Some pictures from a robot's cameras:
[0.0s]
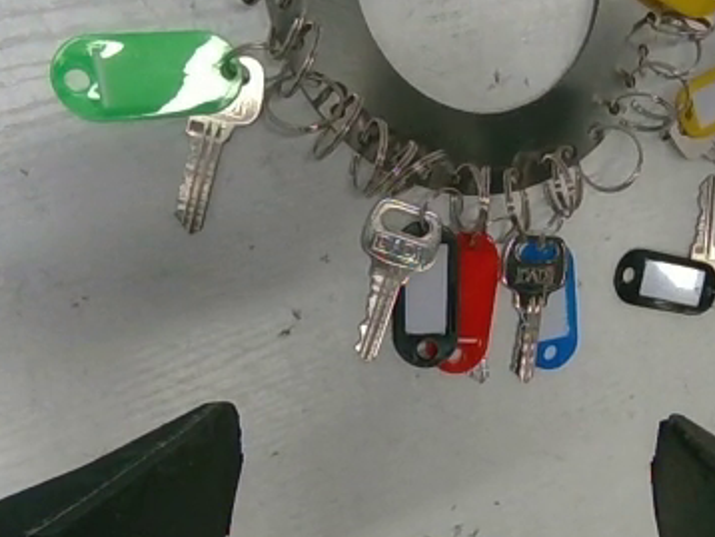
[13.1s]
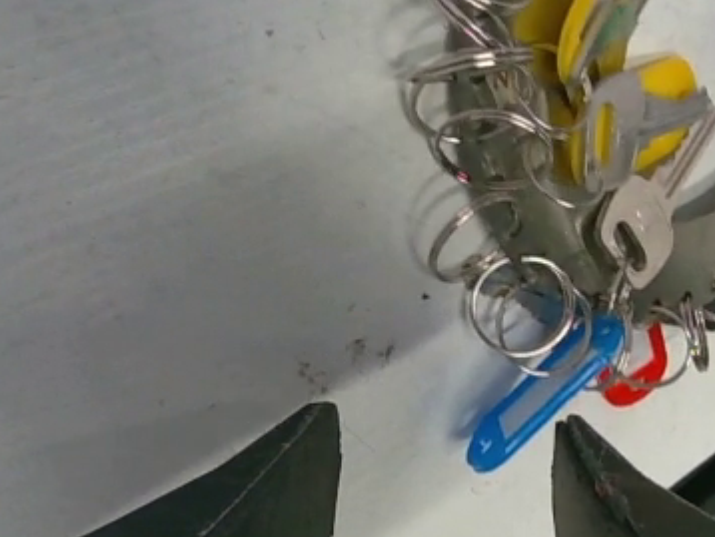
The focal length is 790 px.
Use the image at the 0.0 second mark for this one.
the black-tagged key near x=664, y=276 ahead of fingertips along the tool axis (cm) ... 13
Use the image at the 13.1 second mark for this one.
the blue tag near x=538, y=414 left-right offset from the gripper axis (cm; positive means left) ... -2
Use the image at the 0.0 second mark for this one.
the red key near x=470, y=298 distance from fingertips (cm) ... 12
